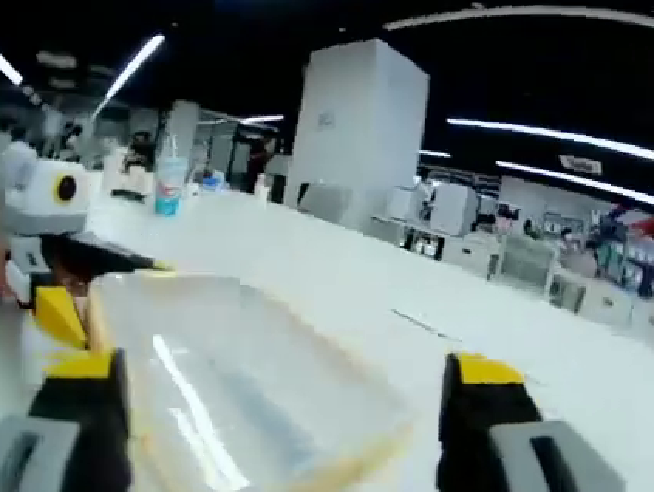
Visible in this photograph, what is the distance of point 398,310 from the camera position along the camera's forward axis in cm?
53.9

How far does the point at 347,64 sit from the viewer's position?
3.122 meters

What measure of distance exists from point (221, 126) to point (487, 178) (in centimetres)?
482.1

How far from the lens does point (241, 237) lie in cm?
79.4

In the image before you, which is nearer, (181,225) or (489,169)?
(181,225)

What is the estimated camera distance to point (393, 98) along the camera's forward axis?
3132 millimetres

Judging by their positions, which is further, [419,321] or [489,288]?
[489,288]

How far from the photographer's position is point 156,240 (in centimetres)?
57.1

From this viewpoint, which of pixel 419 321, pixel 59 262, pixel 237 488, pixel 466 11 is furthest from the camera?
pixel 466 11

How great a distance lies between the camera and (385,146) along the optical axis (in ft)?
10.342

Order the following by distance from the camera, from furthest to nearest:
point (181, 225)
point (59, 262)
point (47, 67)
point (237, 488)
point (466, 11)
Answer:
point (47, 67) → point (466, 11) → point (181, 225) → point (59, 262) → point (237, 488)

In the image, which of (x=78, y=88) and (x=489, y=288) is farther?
(x=78, y=88)

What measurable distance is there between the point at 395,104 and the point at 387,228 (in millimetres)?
1325

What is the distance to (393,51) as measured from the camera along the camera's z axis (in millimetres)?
3054

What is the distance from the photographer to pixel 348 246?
3.379ft

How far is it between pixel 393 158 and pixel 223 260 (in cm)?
295.4

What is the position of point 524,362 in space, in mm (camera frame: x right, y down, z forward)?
(309, 184, 412)

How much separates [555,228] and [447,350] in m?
5.867

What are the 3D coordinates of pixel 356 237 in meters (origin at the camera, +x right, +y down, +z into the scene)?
(0.115, -0.032, 1.273)

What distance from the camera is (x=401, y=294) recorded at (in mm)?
629

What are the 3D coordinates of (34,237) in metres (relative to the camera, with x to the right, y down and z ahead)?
(-0.221, 0.000, 0.174)

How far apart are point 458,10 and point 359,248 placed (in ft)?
8.821

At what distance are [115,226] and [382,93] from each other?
3.050 m
